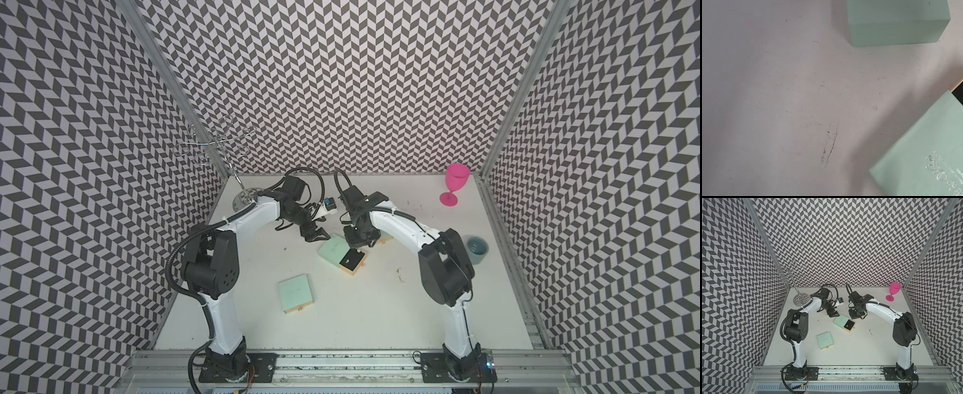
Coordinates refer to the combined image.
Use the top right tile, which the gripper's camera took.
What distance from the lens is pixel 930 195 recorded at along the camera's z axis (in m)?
0.13

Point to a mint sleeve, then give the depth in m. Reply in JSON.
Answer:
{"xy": [947, 175], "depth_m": 0.128}

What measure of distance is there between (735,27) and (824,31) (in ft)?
0.32

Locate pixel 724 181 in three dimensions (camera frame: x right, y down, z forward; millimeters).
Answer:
(-96, 72, 192)

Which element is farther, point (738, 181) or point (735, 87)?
point (735, 87)

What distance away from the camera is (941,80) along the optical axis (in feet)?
0.56

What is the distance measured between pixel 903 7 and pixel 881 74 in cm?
6.1

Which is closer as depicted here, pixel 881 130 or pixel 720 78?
pixel 881 130

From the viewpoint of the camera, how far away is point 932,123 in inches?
5.39

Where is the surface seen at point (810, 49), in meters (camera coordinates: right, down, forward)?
(-0.021, -0.047, 0.204)

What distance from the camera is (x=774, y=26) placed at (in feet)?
0.71

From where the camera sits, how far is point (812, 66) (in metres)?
0.20

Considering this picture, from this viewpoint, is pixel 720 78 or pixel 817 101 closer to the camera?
pixel 817 101

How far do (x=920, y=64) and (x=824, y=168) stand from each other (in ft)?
0.45

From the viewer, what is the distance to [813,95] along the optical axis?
0.19 metres

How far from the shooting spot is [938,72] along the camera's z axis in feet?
0.57

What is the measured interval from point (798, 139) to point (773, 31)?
112 millimetres

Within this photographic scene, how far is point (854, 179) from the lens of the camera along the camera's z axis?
17.0 cm
